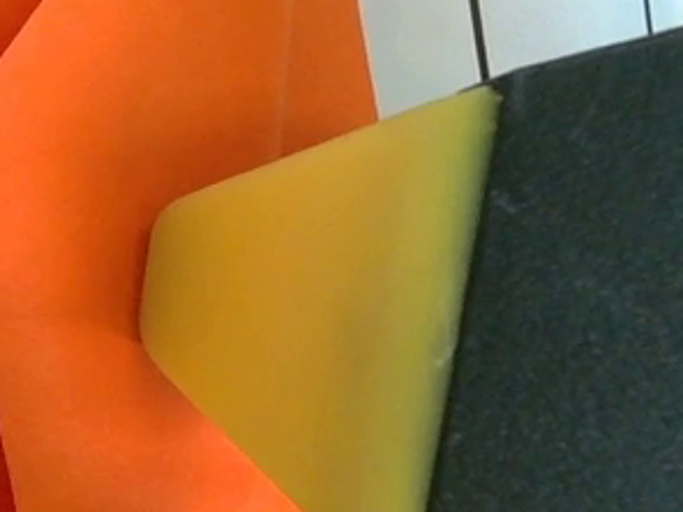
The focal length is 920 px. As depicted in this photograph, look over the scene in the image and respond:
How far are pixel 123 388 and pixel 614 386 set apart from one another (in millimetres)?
53

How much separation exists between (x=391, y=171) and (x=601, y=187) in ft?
0.047

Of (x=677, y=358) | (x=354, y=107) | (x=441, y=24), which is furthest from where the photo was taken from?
(x=441, y=24)

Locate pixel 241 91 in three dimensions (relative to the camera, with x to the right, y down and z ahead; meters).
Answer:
(-0.012, -0.019, 0.106)

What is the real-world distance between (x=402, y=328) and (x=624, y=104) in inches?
0.78

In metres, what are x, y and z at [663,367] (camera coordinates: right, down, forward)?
(0.020, 0.007, 0.059)

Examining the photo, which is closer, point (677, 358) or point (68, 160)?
point (677, 358)

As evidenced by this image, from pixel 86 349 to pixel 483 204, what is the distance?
46mm

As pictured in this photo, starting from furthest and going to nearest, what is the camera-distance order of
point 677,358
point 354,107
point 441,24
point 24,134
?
point 441,24, point 354,107, point 24,134, point 677,358

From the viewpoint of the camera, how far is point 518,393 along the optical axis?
0.062m

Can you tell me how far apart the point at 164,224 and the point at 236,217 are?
1.2cm

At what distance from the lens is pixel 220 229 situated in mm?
81

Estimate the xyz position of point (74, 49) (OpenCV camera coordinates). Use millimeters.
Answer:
(-26, -20, 90)

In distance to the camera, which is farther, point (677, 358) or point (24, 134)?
point (24, 134)

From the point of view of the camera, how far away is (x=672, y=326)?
58 millimetres

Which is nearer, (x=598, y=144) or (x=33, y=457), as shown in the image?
(x=598, y=144)

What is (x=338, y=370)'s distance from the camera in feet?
0.224

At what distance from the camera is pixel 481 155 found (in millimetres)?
63

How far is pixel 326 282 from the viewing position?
7.0 cm

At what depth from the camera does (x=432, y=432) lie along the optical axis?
64 mm

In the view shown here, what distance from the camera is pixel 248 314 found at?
7.7 centimetres

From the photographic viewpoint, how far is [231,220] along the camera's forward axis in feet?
0.263

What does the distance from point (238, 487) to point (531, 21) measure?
5.57 inches
